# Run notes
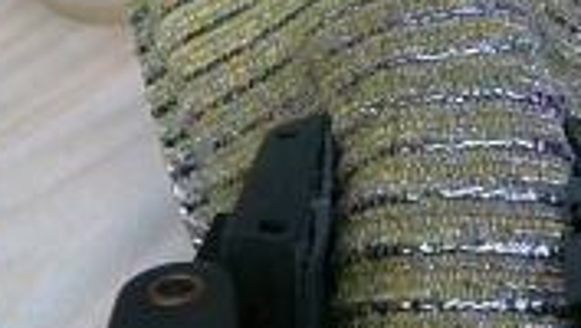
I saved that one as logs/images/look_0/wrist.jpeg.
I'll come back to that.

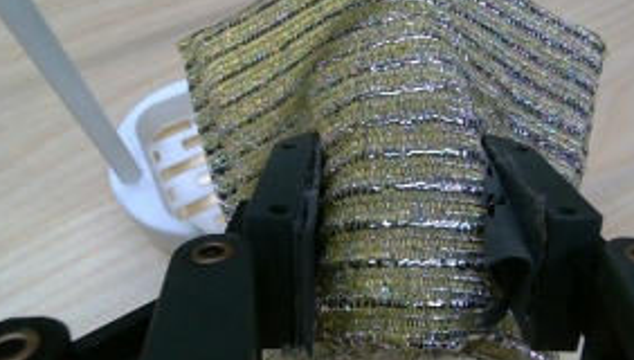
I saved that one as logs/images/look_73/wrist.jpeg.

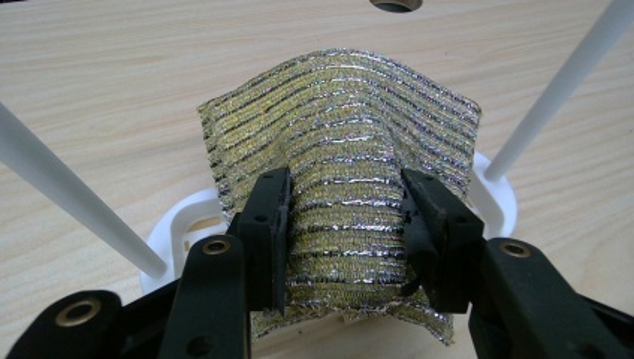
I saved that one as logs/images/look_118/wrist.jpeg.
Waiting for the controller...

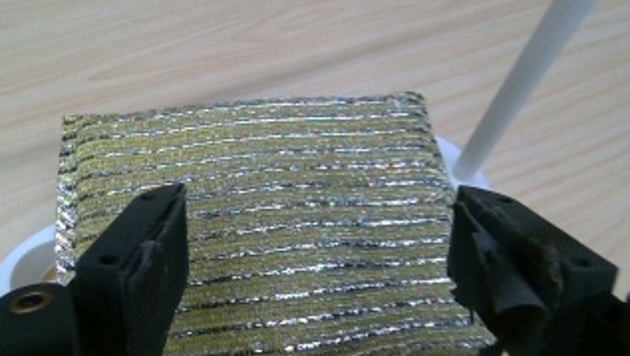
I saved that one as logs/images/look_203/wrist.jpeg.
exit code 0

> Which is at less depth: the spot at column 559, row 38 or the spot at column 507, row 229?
The spot at column 507, row 229
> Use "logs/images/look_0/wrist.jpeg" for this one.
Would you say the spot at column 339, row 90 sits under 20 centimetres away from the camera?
Yes
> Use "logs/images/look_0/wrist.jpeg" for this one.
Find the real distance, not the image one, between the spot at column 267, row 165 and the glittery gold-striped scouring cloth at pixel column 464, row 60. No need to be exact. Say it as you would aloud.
Three centimetres
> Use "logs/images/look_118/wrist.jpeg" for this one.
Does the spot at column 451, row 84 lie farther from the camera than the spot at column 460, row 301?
Yes
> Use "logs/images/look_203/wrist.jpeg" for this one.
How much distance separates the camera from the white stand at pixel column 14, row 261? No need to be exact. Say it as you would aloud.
Twelve centimetres
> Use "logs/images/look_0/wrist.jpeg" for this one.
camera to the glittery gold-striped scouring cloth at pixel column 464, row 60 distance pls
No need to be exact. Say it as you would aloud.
Nine centimetres
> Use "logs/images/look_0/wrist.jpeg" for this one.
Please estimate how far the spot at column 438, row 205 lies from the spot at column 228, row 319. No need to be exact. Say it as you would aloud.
Three centimetres
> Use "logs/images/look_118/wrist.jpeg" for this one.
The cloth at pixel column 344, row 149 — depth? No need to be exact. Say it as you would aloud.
Nine centimetres
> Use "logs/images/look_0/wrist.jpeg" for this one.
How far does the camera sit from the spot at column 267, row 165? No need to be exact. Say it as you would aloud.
Nine centimetres
